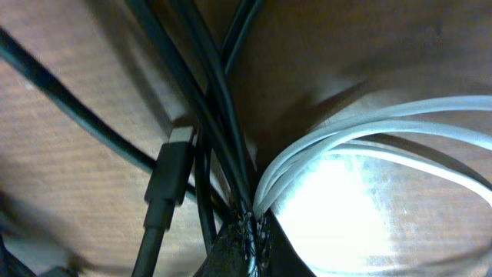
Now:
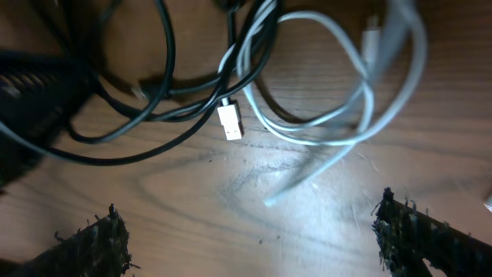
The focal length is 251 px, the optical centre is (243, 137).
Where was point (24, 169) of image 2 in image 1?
moved
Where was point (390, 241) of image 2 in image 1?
on the gripper
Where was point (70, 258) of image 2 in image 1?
on the gripper
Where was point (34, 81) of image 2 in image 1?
out of view
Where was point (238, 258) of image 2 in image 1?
out of view
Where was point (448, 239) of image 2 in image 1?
on the gripper
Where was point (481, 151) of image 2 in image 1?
out of view
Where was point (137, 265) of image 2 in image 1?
out of view
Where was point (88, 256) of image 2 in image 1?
on the gripper
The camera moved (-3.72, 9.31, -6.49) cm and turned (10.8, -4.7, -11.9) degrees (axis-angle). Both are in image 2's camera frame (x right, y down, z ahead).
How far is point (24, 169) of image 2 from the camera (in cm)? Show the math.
Same point in image 1: it moved, so can't triangulate
Estimated depth ≈ 16.3 cm
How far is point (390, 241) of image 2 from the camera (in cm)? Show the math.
Same point in image 1: it moves with the camera, so can't triangulate
Estimated depth ≈ 8.6 cm
